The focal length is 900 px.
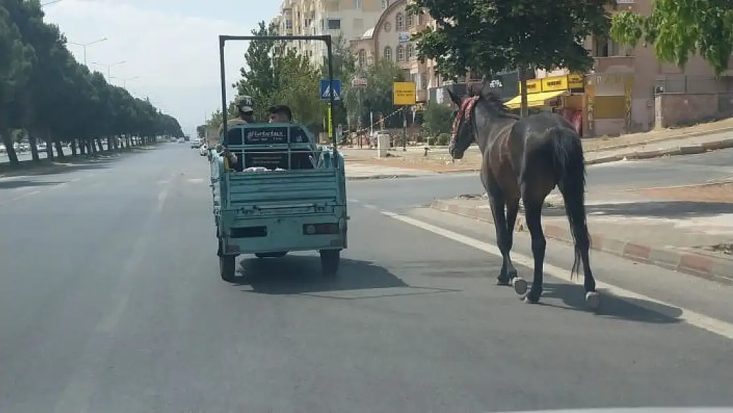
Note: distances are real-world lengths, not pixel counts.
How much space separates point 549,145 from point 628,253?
11.9 feet

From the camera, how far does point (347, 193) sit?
2498 cm

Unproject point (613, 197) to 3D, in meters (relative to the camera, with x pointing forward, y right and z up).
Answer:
(18.31, 5.00, 0.19)

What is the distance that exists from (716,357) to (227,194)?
5458mm

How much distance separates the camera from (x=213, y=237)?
15078 millimetres

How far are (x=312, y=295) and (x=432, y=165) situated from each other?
2790 centimetres

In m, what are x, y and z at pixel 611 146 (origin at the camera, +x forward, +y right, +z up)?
(38.34, 10.38, 2.55)

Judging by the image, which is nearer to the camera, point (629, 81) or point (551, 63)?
point (551, 63)

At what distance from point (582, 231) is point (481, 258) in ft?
11.5

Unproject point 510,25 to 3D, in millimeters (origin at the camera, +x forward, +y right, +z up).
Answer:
(16234, 2579, 3250)

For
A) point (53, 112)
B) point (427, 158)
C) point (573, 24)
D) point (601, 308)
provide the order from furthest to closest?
1. point (53, 112)
2. point (427, 158)
3. point (573, 24)
4. point (601, 308)

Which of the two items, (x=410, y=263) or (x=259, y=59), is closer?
(x=410, y=263)

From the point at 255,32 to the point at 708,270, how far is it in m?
47.9

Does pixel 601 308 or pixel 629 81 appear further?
pixel 629 81

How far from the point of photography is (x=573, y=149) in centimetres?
837

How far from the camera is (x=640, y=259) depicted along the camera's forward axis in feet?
36.5

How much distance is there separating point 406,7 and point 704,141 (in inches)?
789

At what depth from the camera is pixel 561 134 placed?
330 inches

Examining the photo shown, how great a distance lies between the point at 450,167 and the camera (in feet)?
114

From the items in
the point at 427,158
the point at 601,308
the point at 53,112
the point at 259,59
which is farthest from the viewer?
the point at 53,112

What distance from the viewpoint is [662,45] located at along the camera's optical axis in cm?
1145

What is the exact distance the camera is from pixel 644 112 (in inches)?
1882

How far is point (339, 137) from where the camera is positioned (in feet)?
210
